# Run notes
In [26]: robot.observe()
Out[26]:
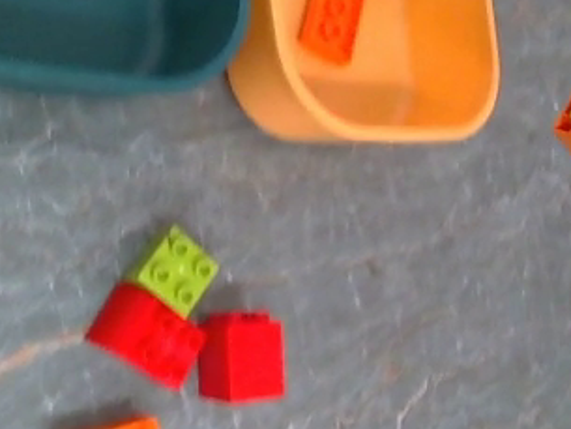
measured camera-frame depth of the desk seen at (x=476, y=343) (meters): 0.495
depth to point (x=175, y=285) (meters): 0.350
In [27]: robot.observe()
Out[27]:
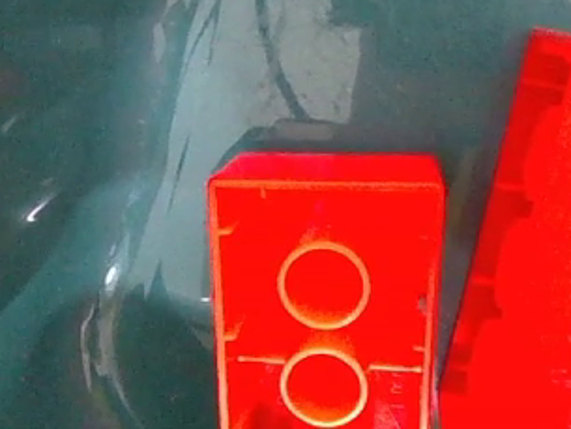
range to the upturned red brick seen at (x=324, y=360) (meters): 0.107
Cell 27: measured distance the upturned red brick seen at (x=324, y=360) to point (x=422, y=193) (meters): 0.028
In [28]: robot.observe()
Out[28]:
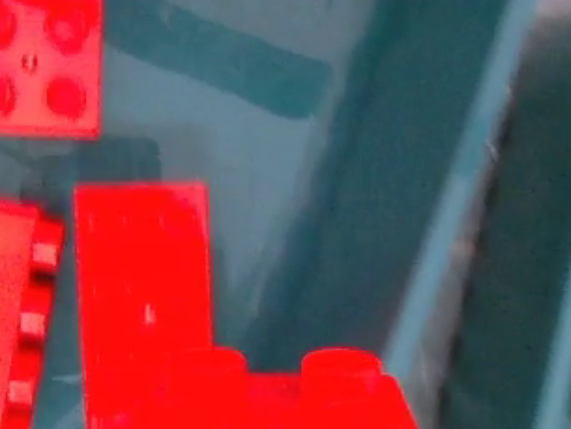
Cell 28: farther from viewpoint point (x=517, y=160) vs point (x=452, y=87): point (x=517, y=160)
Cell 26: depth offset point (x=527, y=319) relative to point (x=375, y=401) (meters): 0.092
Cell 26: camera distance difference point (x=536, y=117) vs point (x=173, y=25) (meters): 0.191
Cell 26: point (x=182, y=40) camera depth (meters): 0.365
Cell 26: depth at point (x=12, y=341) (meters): 0.320
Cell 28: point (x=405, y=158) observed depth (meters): 0.165
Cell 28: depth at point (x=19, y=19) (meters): 0.165
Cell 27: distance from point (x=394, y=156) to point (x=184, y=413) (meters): 0.063
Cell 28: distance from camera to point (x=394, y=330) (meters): 0.144
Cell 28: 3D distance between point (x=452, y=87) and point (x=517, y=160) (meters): 0.055
